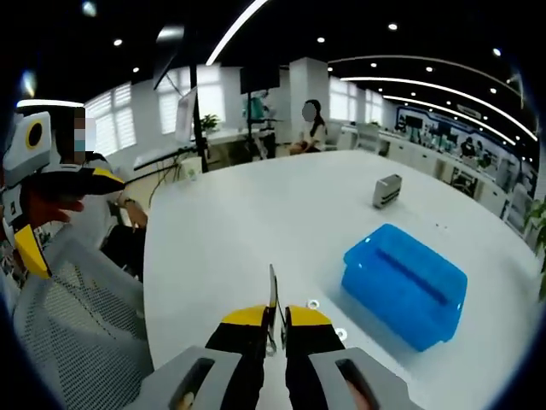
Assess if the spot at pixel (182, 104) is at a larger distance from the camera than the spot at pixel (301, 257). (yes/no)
yes
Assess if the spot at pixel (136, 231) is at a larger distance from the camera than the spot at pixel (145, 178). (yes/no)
no
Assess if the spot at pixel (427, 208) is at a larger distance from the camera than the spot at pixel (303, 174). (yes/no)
no
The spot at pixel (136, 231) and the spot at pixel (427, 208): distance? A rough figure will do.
109 cm
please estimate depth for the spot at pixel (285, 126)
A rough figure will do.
451 cm
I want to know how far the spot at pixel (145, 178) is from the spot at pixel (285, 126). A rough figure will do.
388 cm
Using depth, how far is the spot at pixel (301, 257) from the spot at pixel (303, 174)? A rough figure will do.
38 cm
